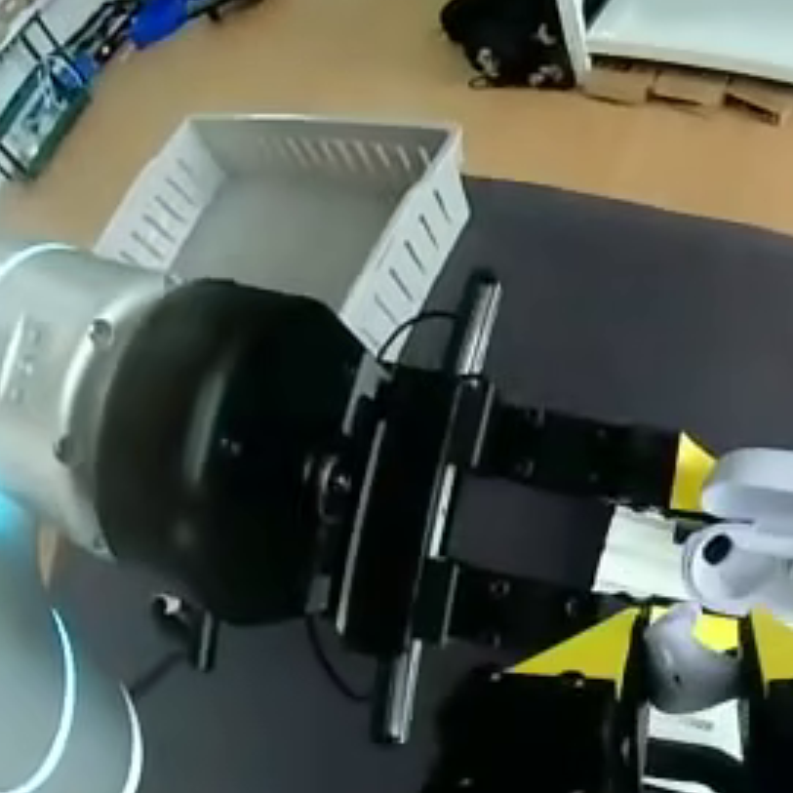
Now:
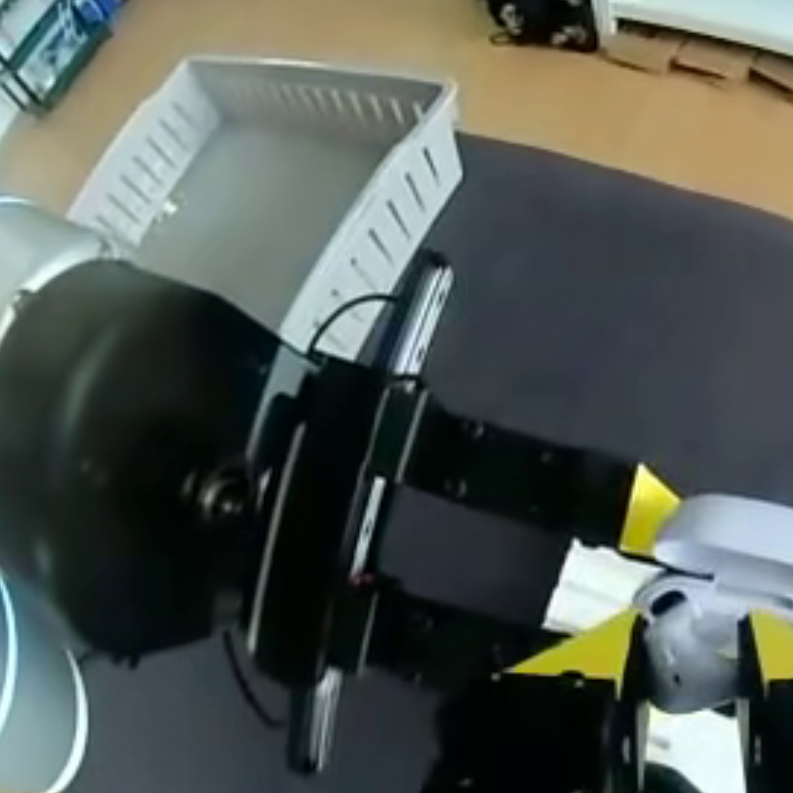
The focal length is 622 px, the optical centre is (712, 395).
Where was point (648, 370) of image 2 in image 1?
[662, 380]
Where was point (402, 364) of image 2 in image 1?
[466, 365]
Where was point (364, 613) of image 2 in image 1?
[446, 584]
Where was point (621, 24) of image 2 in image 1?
[596, 60]
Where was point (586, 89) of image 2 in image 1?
[568, 125]
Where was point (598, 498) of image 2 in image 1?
[646, 467]
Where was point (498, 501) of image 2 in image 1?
[561, 476]
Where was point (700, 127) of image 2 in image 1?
[682, 154]
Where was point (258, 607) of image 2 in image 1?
[347, 587]
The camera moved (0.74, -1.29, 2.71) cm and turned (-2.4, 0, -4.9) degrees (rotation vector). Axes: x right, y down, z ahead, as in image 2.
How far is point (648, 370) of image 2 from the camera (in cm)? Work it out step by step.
Match in image 1: (662, 380)
Lens distortion: small
Corrected for the turn = (662, 380) rotated by (2.4, 0, 4.9) degrees = (664, 350)
Shift in y = 350 − 370 = -20 px
Pixels from centre = 350 − 395 = -45 px
Depth = (focal length × move down − pixels from centre × move ahead) / shift = (622 × (-1.29) − (-45) × 2.71) / (-20) = (-802.38 − (-121.95)) / (-20) = -680.43 / (-20) = 34.0 cm
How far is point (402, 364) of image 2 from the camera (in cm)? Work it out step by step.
Match in image 1: (466, 365)
Lens distortion: too large to triangulate
Depth ≈ 13.6 cm
